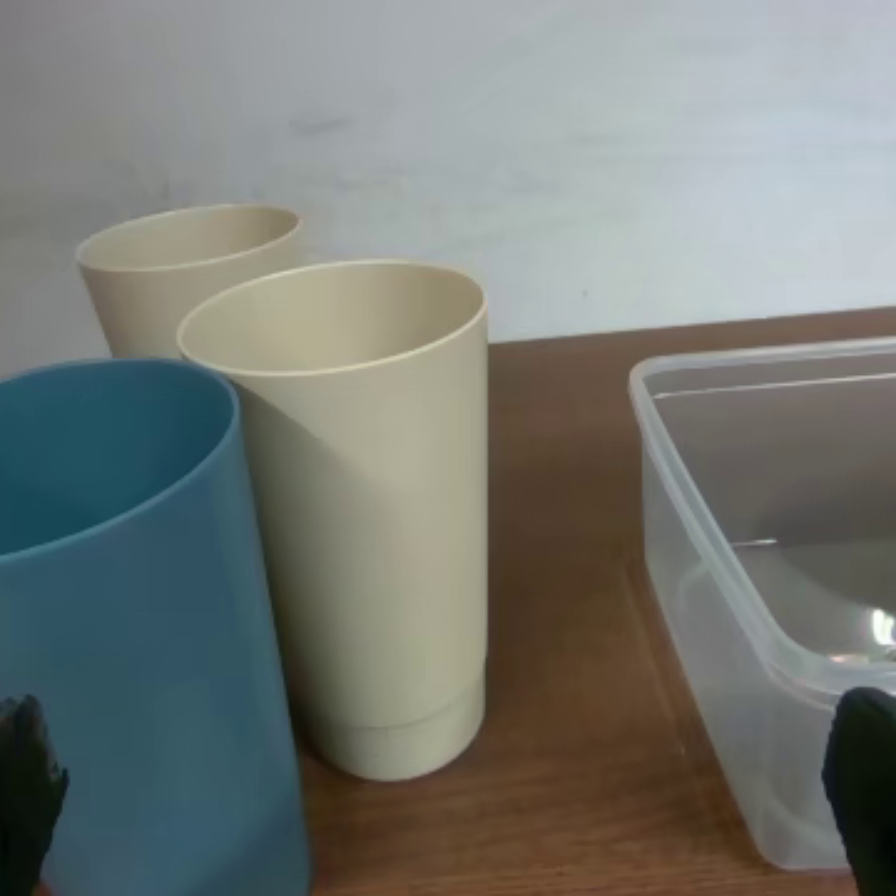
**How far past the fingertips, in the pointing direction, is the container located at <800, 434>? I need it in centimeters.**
Roughly 25.8 cm.

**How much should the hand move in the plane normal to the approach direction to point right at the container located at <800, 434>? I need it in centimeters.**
Right: 15.6 cm, down: 8.1 cm.

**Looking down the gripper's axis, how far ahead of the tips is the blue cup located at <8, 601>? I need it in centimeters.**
Roughly 5.9 cm.

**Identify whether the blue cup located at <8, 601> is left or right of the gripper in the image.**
Left.

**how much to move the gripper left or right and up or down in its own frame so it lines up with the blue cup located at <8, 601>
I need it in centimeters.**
Left: 8.8 cm, down: 2.5 cm.

